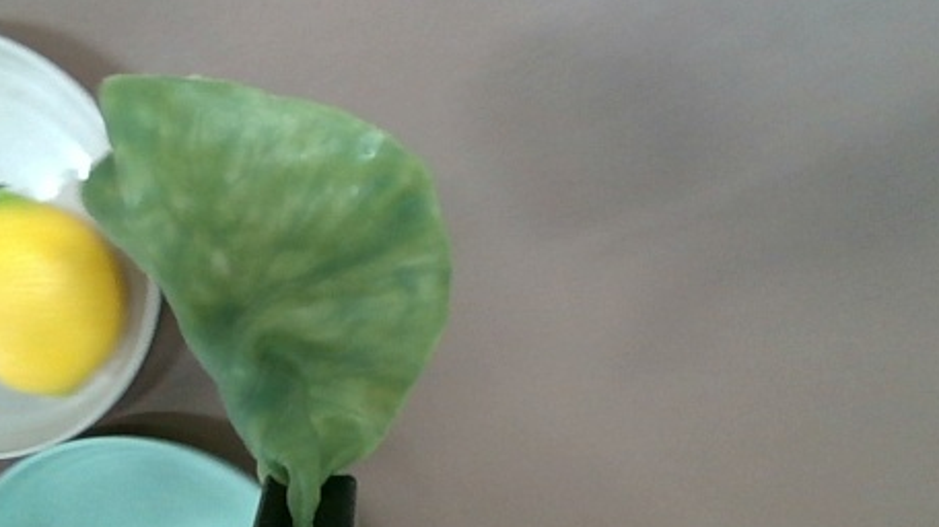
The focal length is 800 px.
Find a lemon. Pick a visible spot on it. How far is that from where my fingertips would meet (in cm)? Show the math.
Where the fingertips would meet: at (310, 513), depth: about 16.4 cm
Lemon: at (40, 280), depth: about 30.7 cm
Forward = object depth - fingertip depth = 30.7 - 16.4 = 14.3 cm
Right of the fingertips: about -11.4 cm
Down from the fingertips: about -3.8 cm
Total distance = sqrt(forward^2 + right^2 + down^2) = sqrt(14.3^2 + (-11.4)^2 + (-3.8)^2) = 18.7 cm
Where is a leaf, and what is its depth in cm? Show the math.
Pixel: (283, 221)
Opposite edges: (184, 78), (400, 409)
Span in the image = sqrt((400 - 184)^2 + (409 - 78)^2) = 395 px
Real span: about 8.2 cm
Distance = focal length * real span / span in the image = 800 * 8.2 / 395 = 16.6 cm
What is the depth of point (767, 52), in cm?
30.6
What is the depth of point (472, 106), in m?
0.328
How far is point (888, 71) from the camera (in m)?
0.300
